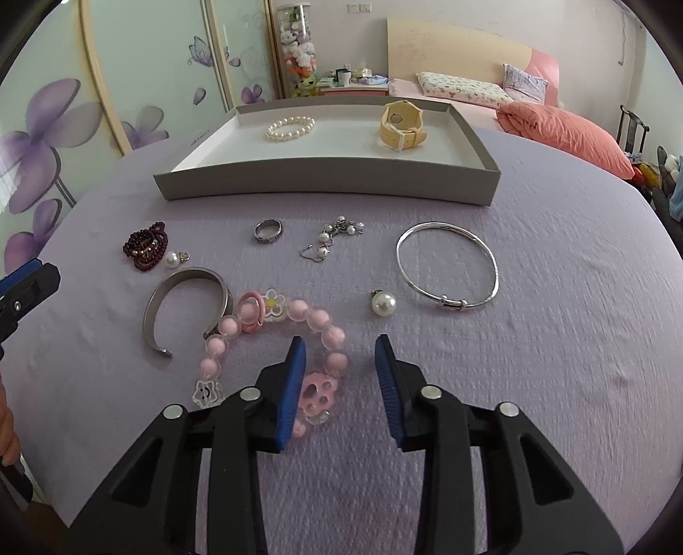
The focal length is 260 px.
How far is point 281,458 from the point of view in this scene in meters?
0.099

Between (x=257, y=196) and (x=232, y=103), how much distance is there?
4.759ft

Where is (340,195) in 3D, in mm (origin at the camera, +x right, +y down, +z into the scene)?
(0, -67, 208)

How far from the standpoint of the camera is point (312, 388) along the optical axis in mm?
115

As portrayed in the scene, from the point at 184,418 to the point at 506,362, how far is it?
0.149m

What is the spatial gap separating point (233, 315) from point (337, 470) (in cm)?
9.8

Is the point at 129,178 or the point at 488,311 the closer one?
the point at 488,311

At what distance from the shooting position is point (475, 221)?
0.602 ft

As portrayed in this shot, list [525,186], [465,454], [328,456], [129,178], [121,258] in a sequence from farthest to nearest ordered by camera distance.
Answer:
[129,178] → [525,186] → [121,258] → [328,456] → [465,454]

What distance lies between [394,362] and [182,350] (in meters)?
0.123

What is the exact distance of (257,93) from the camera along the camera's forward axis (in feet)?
4.726

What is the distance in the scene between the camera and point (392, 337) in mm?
134

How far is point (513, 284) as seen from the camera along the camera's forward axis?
0.147 metres

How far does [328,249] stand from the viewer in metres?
0.174

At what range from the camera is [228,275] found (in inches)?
6.55

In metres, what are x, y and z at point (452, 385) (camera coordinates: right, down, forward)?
(0.056, 0.054, 0.115)

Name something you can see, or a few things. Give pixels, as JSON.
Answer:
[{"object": "dark red bead string", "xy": [145, 250]}, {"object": "white pearl bracelet", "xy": [290, 127]}, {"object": "thin silver bangle", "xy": [448, 265]}, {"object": "small pearl chain", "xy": [331, 239]}, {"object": "pink bead bracelet", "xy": [273, 342]}, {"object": "yellow watch", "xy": [401, 125]}]

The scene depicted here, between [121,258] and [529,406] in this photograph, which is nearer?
[529,406]
